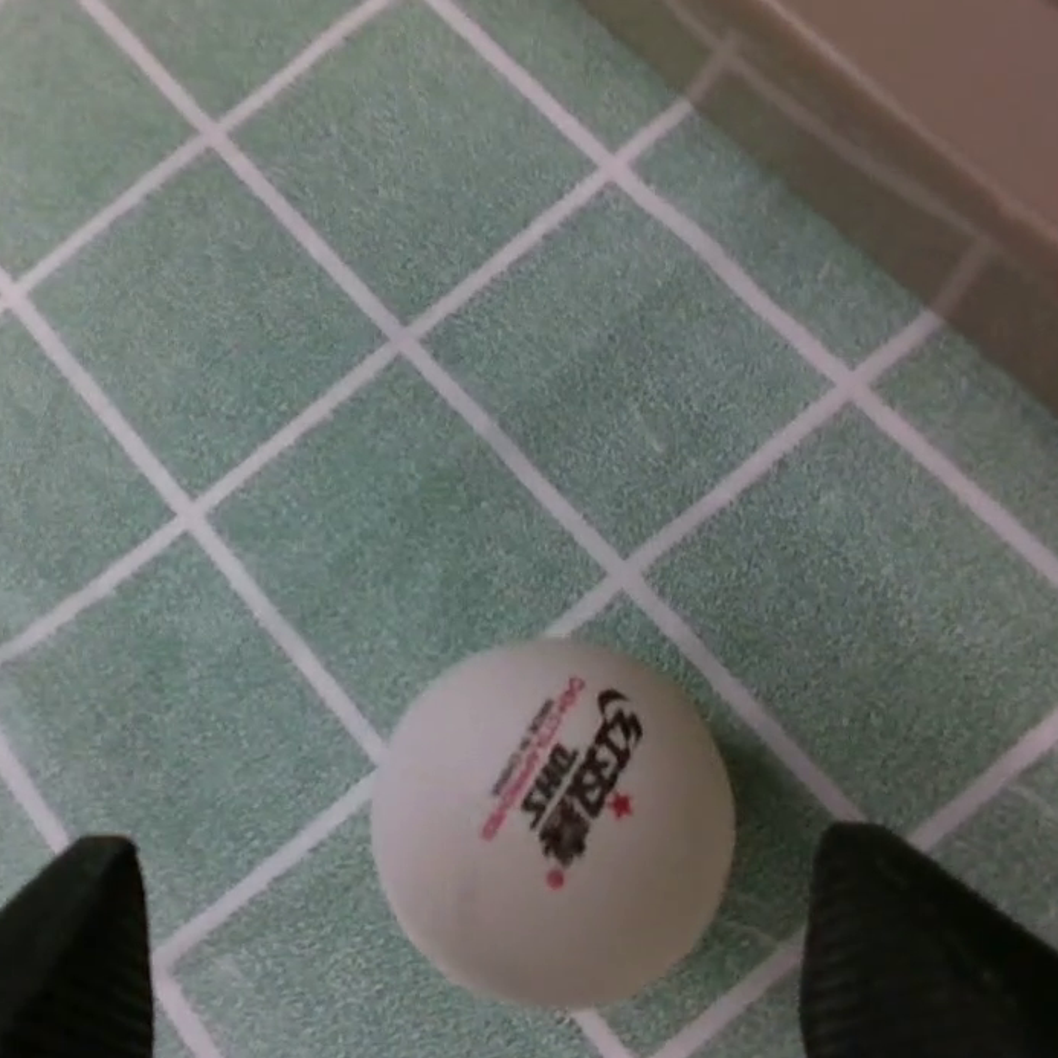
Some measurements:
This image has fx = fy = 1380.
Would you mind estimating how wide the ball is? roughly 4.0 cm
